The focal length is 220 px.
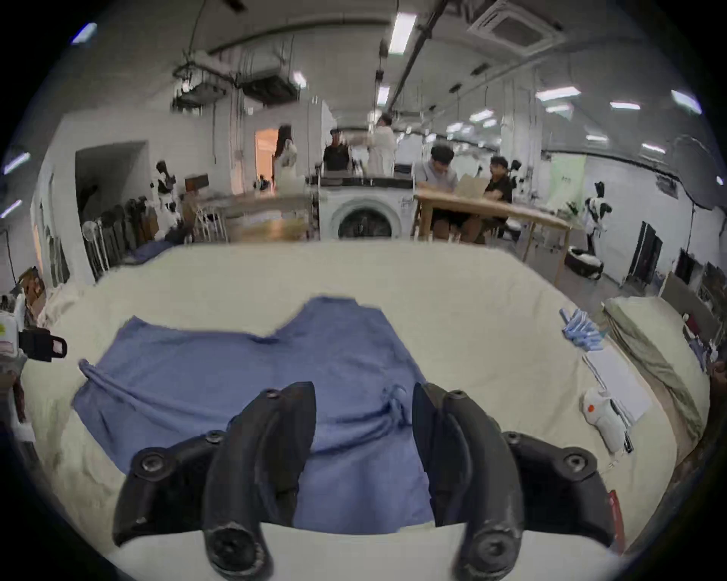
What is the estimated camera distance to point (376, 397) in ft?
0.83

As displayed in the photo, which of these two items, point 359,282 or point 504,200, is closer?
point 359,282

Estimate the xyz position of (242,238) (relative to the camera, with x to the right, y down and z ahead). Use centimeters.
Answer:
(-93.0, -40.3, 146.5)

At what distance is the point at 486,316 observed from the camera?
16.92 inches

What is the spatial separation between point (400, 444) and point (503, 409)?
16.0 cm

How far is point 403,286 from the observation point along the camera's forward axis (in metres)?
0.54

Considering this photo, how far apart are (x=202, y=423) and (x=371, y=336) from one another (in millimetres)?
285

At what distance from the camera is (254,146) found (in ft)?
15.68

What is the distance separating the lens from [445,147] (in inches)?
64.44

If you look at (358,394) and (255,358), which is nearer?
(358,394)

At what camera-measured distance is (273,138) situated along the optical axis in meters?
4.79

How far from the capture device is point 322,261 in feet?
2.23

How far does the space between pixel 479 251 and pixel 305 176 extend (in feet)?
7.81

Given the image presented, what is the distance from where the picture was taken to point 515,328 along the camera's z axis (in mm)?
388

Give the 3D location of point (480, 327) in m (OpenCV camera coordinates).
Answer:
(0.240, 0.075, 0.397)

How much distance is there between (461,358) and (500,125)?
7706 mm

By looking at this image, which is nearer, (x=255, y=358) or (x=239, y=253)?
(x=255, y=358)

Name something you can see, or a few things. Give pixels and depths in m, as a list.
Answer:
- fabric [235,377]: 0.261 m
